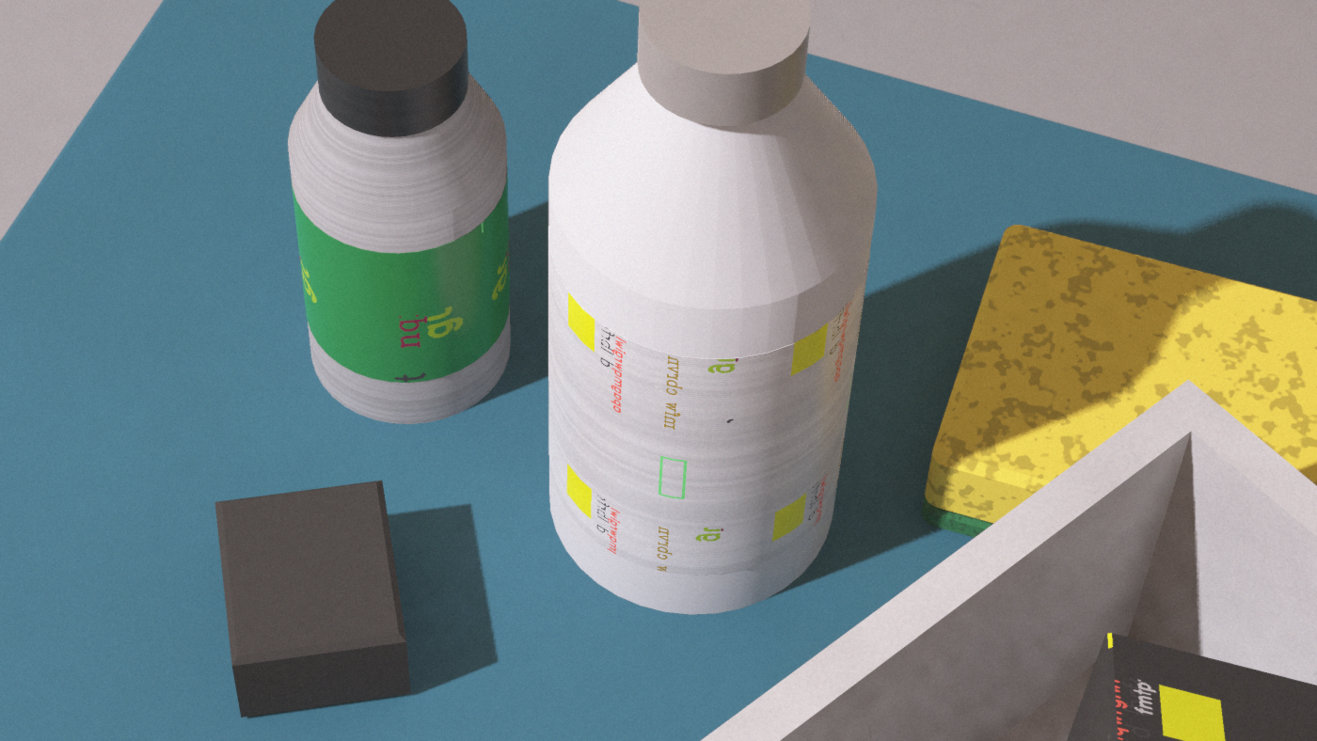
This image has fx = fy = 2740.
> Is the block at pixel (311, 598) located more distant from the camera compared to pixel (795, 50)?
Yes.
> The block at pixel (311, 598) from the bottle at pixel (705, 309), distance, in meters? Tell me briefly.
About 0.109 m.
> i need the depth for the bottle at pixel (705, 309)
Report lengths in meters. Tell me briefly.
It's 0.494 m away.
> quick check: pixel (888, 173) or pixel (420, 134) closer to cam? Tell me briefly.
Pixel (420, 134) is the nearer one.
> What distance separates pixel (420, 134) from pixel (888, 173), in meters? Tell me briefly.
They're about 0.150 m apart.
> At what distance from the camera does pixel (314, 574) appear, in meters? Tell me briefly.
Approximately 0.550 m.
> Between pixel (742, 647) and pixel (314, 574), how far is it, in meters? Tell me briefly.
I'd say 0.090 m.
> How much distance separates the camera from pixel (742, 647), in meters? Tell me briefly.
It's about 0.569 m away.
